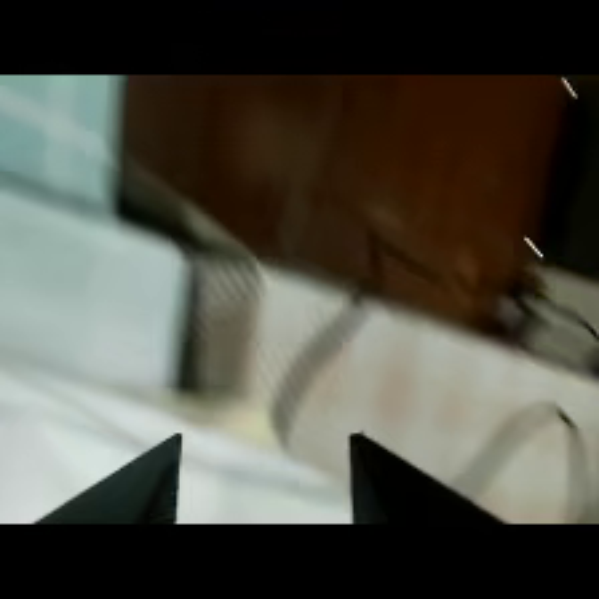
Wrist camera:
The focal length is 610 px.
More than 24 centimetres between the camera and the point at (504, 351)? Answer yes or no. yes
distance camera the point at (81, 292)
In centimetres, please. The distance between the lens and the point at (81, 292) is 29.5 centimetres.
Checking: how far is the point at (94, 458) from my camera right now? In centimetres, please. The distance from the camera to the point at (94, 458) is 31.8 centimetres.
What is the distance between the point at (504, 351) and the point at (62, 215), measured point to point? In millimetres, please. As the crow flies, the point at (504, 351) to the point at (62, 215) is 317 millimetres.
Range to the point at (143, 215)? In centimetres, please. The distance from the camera to the point at (143, 215) is 30.5 centimetres.
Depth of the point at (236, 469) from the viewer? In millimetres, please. The estimated depth of the point at (236, 469) from the camera is 363 millimetres.
